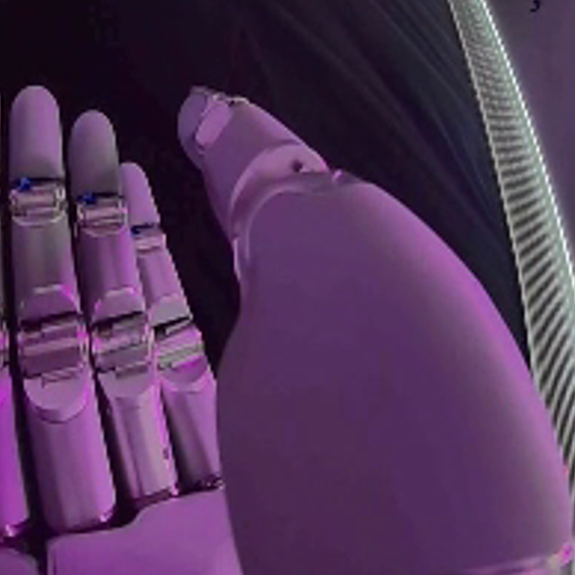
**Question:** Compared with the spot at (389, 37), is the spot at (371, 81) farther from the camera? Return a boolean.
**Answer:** false

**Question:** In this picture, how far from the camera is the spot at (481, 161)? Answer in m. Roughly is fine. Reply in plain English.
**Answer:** The distance from the camera to the spot at (481, 161) is 1.6 metres.

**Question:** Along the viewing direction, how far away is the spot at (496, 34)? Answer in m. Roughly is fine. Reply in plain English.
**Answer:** The camera sees the spot at (496, 34) at a depth of 1.9 metres.

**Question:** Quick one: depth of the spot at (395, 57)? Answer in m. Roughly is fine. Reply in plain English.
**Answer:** As far as I can tell, the spot at (395, 57) is 1.3 metres from the camera.

